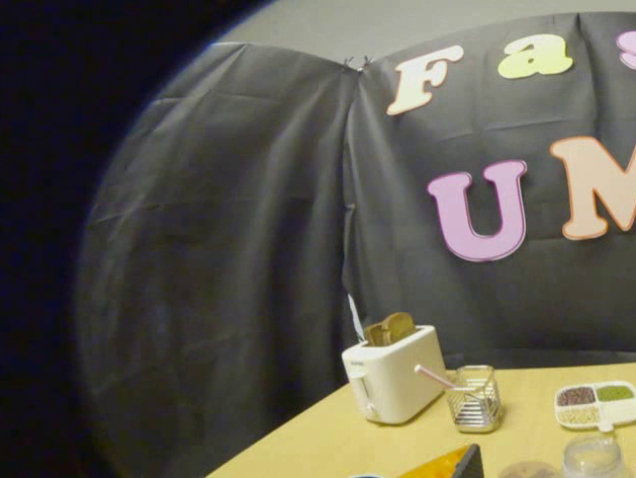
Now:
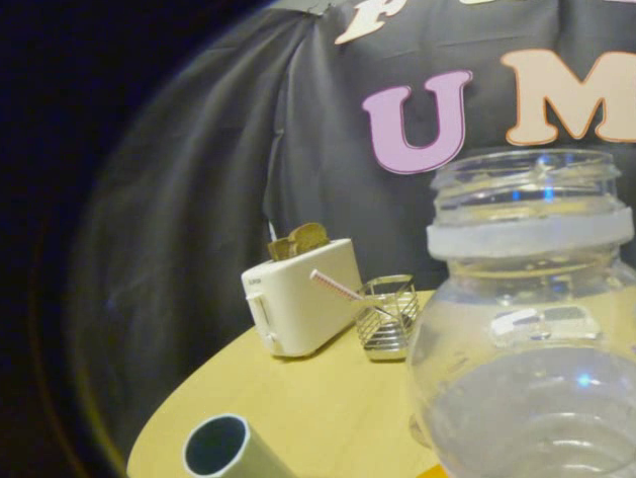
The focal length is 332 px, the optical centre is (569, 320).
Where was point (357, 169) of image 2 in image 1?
[429, 252]
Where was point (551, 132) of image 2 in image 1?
[602, 225]
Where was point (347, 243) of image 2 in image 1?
[432, 330]
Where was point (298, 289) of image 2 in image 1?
[396, 371]
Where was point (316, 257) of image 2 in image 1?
[410, 345]
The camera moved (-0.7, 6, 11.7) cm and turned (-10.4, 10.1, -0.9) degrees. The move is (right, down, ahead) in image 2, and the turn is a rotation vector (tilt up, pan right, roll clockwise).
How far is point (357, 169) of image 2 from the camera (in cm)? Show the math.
Same point in image 1: (429, 252)
Lens distortion: too large to triangulate
Depth by eye ≈ 65.2 cm
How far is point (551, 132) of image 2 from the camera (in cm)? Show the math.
Same point in image 1: (602, 225)
Lens distortion: too large to triangulate
Depth by eye ≈ 63.0 cm
